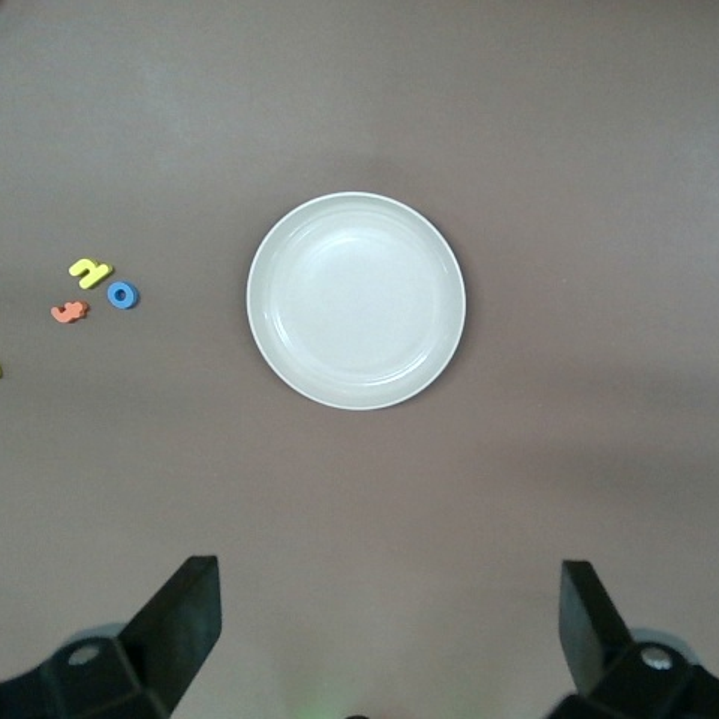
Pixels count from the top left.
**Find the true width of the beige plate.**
20.1 cm.

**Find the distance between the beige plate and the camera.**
54.6 cm.

